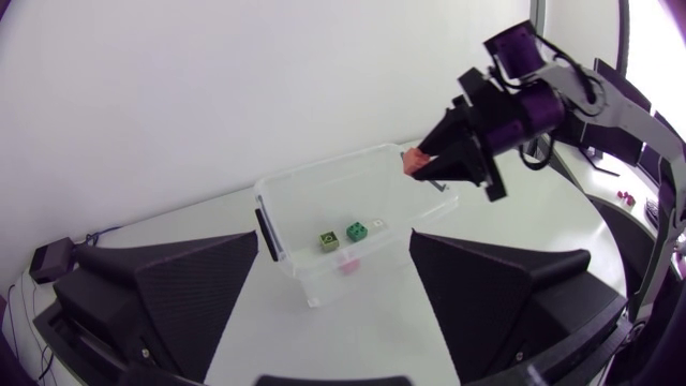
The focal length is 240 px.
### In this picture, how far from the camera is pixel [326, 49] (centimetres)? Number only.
55.1

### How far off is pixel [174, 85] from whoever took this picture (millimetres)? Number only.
427

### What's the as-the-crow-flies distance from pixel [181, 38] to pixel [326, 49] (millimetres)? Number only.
349

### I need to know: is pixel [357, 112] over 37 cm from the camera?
yes

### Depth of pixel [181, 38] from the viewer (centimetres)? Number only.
38.0

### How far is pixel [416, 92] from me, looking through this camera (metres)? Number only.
0.760

